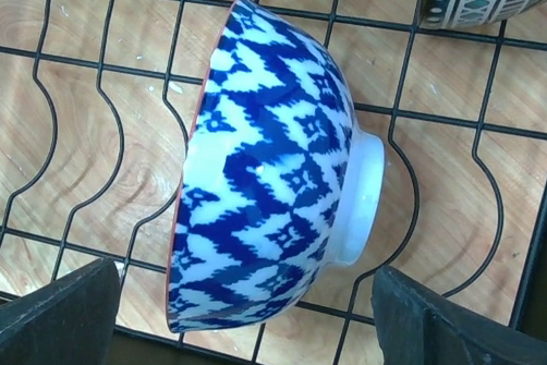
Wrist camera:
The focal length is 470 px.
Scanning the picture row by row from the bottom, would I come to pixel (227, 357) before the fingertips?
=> Yes.
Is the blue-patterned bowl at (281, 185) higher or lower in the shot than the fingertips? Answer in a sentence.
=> The blue-patterned bowl at (281, 185) is higher in the shot.
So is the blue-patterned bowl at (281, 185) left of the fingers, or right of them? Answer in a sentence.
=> The blue-patterned bowl at (281, 185) is positioned to the gripper's right.
